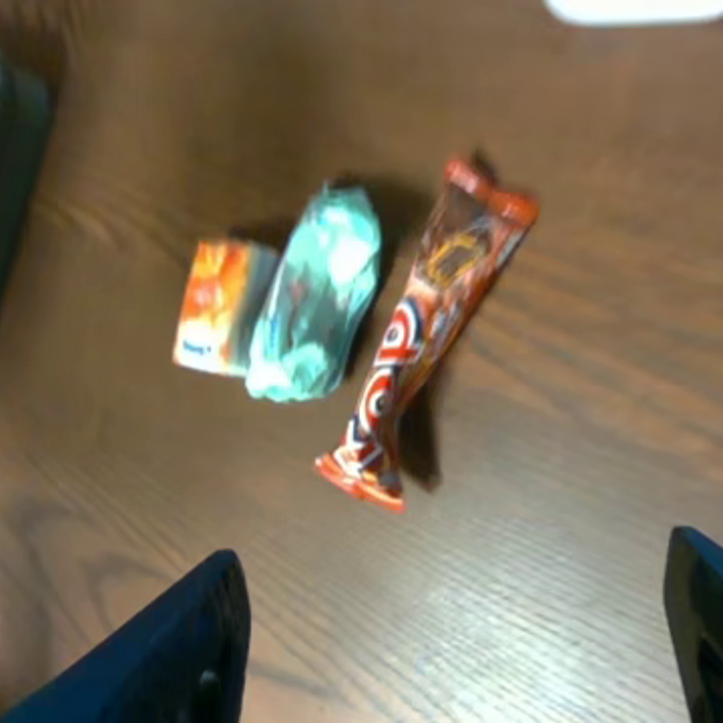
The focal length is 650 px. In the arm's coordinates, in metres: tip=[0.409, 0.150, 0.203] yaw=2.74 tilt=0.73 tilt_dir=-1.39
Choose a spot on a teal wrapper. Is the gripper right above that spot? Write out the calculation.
Teal wrapper: at (326, 280)
Where the gripper would land: (652, 511)
Offset right in the image ≈ -0.149 m
Offset up in the image ≈ 0.112 m
Image right, in the arm's axes = (cos(yaw), sin(yaw)) = (cos(2.74), sin(2.74)) = (-0.920, 0.391)
Image up, in the arm's axes = (-sin(yaw), cos(yaw)) = (-0.391, -0.920)
Move = offset right × image right + offset up × image up = -0.149 × (-0.920, 0.391) + 0.112 × (-0.391, -0.920) = (0.093, -0.161) m
Goal = tip + move = (0.409, 0.150) + (0.093, -0.161) = (0.502, -0.011) m
Distance to move = √(0.093² + (-0.161)²) = 0.186 m
Lined up (within 0.02 m)? 0.186 ≥ 0.02, so no
